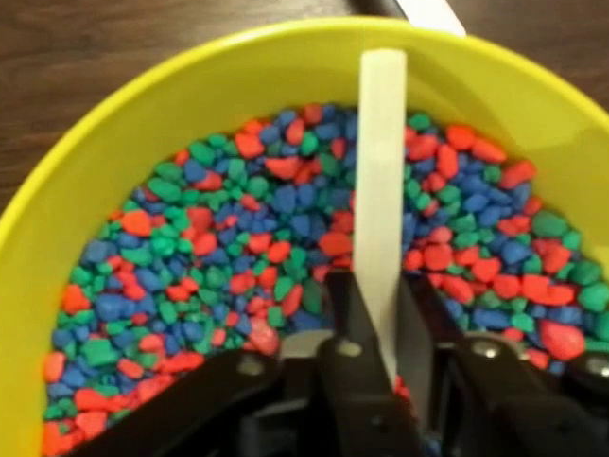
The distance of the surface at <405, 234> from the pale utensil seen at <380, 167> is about 2.6 cm.
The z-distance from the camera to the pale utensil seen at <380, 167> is 16.4 cm.
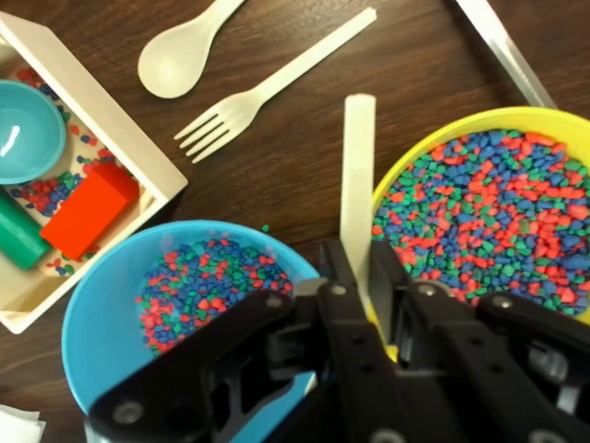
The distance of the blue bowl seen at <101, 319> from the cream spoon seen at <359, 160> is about 21.5 cm.
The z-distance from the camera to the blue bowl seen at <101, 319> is 29.1 cm.
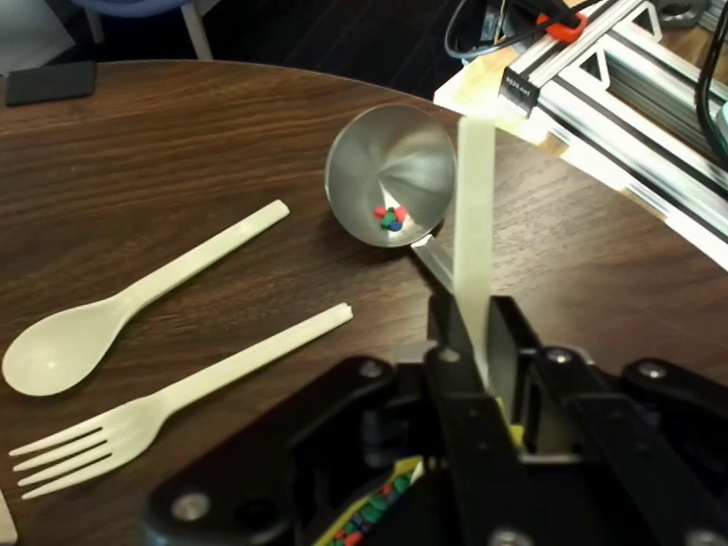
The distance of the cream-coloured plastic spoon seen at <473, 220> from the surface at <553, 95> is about 35.1 cm.
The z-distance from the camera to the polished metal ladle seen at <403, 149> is 26.2 cm.
